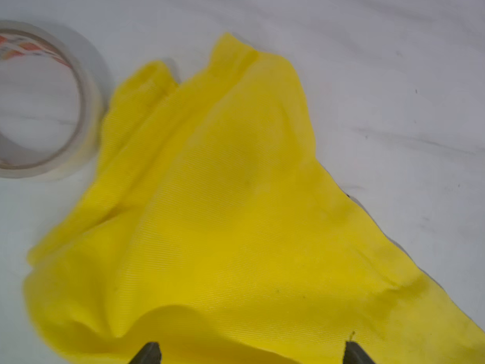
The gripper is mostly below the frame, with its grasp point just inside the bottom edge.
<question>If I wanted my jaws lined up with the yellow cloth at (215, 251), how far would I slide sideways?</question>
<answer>left by 1.6 centimetres</answer>
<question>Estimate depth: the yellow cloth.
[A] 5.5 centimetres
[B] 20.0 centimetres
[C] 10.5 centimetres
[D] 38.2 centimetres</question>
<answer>[B] 20.0 centimetres</answer>
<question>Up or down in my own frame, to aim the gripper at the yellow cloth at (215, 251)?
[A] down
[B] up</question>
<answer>[A] down</answer>
